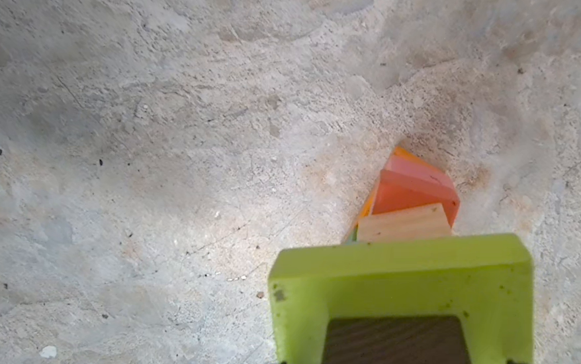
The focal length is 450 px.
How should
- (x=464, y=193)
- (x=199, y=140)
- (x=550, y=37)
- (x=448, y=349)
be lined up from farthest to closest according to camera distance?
(x=199, y=140), (x=464, y=193), (x=550, y=37), (x=448, y=349)

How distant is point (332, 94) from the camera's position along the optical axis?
210 millimetres

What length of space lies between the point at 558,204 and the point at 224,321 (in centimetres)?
18.1

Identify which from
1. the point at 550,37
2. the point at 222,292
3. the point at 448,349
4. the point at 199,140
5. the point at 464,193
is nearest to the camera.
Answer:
the point at 448,349

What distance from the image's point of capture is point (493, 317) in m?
0.10

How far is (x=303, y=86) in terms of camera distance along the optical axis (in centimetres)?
21.2

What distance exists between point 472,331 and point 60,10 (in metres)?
0.22

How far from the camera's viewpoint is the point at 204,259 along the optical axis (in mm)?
248

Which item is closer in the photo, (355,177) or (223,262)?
(355,177)

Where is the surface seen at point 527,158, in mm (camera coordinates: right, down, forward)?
(115, -10, 198)

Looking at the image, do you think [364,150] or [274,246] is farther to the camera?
[274,246]

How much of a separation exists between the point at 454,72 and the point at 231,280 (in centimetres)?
14.9

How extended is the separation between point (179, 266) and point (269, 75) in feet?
0.34

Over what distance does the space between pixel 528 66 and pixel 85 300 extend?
0.818ft

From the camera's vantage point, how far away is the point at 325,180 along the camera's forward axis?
0.22 m

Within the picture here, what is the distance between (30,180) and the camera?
10.01 inches

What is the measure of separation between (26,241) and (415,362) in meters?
0.23

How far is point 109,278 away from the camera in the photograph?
262 millimetres

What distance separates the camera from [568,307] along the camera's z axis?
8.43 inches

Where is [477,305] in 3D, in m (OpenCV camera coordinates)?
(0.043, 0.027, 0.097)

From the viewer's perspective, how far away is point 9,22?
0.765 ft

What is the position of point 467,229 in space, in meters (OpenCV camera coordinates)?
(0.090, 0.023, 0.214)

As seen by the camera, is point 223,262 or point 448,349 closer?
point 448,349
